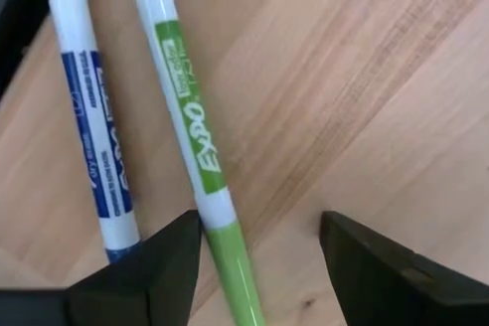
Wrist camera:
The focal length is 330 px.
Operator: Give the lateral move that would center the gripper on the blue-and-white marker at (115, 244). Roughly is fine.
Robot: Left 47 millimetres
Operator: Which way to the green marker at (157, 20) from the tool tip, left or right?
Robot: Left
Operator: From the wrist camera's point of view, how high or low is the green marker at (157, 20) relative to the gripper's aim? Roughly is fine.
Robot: Up 66 millimetres
